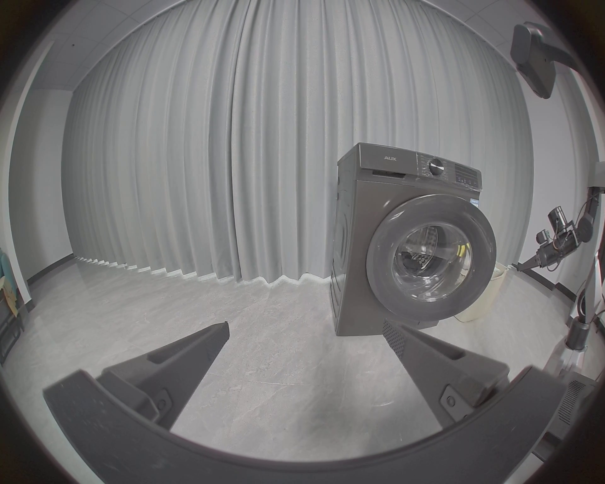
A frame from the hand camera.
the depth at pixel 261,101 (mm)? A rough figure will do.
794 mm
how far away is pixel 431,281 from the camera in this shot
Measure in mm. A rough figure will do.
610 mm
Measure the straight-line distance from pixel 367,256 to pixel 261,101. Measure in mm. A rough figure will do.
1049 mm
